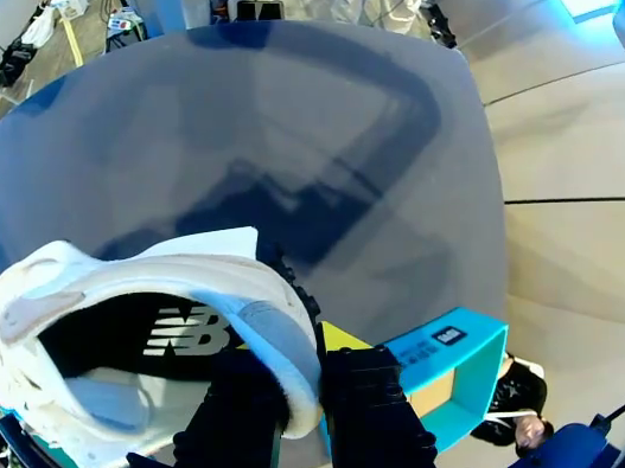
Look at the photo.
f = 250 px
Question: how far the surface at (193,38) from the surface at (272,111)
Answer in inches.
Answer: 8.6in

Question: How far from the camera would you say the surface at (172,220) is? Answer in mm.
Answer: 322mm.

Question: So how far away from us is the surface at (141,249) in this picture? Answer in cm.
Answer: The camera is 30.9cm from the surface at (141,249).

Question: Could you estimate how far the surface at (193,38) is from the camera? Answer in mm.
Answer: It's about 305mm away.

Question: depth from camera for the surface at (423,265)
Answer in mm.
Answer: The depth is 447mm.

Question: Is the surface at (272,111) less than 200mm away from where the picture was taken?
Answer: No

